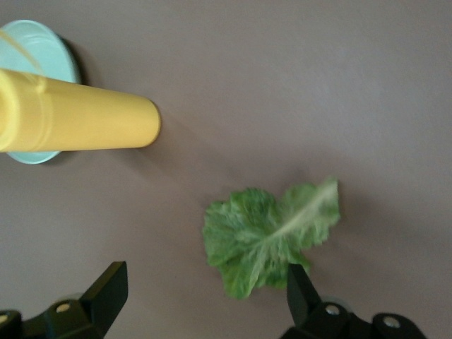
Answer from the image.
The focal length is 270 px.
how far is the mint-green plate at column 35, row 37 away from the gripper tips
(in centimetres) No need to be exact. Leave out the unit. 42
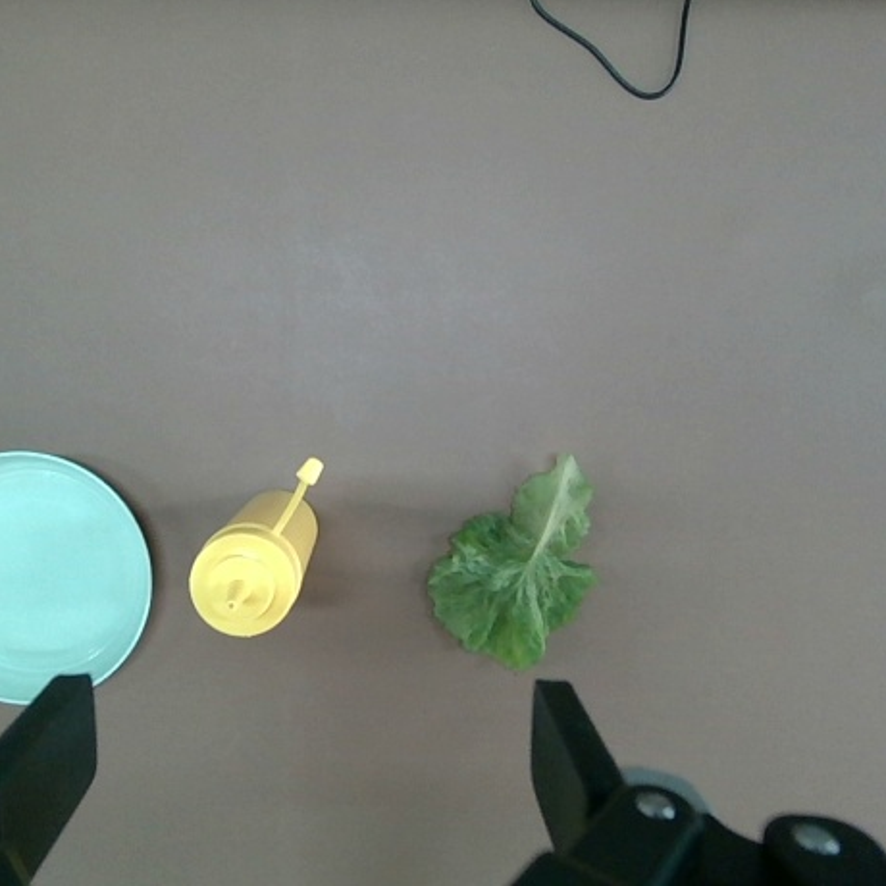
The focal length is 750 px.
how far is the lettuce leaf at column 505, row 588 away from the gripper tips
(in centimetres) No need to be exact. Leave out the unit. 43
